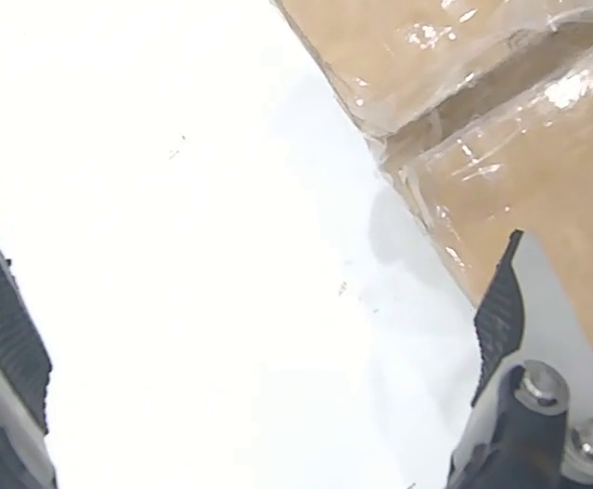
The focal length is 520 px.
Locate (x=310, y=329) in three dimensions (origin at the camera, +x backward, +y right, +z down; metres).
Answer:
(-0.386, 0.010, 0.062)

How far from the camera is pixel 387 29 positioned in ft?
0.66

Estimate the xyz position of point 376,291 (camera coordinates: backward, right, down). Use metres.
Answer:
(-0.372, 0.055, 0.033)

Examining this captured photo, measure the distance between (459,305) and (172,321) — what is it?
21.6 centimetres

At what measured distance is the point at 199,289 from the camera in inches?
15.99

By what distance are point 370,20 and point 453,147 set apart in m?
0.06

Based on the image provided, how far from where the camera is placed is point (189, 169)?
403 mm

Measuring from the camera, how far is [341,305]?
0.38 meters

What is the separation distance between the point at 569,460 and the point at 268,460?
0.34m

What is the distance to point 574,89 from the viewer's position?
0.18 m

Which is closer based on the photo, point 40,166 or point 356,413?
point 356,413

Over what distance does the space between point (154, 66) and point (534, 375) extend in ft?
1.28

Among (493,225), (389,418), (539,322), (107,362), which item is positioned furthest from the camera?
(107,362)

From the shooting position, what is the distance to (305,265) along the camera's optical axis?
0.38 metres

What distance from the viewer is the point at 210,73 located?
395mm

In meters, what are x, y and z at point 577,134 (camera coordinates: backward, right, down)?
(-0.185, 0.098, -0.039)

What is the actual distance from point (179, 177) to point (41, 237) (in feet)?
0.48

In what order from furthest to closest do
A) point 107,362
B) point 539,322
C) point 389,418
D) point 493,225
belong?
point 107,362, point 389,418, point 493,225, point 539,322

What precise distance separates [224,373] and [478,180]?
0.912 ft

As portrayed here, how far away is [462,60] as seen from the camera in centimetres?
19.4

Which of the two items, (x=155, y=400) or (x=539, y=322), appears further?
(x=155, y=400)

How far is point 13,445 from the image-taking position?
3.19 inches

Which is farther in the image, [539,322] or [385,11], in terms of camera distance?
[385,11]
